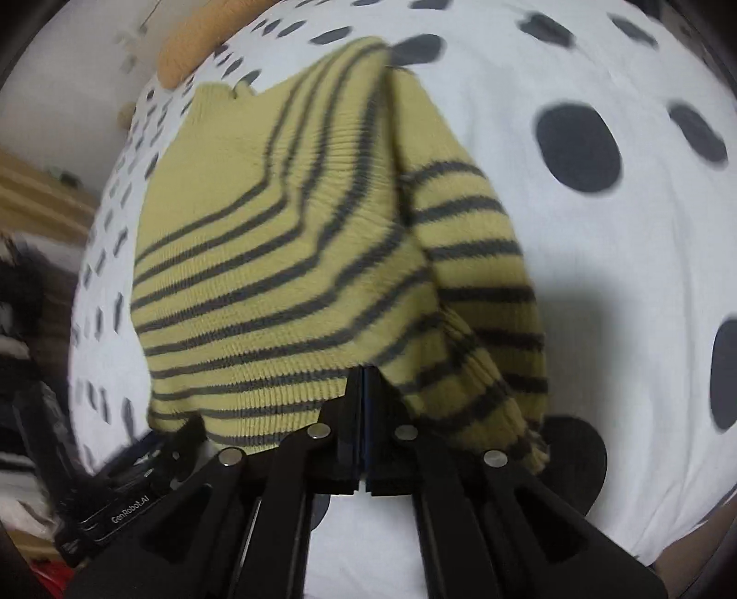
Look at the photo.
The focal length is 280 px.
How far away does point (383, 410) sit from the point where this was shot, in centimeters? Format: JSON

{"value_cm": 8.7}

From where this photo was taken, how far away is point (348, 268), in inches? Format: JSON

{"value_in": 4.3}

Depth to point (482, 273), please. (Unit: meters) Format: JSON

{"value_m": 0.105}

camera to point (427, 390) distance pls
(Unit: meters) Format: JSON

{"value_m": 0.095}

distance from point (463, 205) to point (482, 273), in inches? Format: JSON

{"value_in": 1.2}

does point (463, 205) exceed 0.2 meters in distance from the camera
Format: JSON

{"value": false}

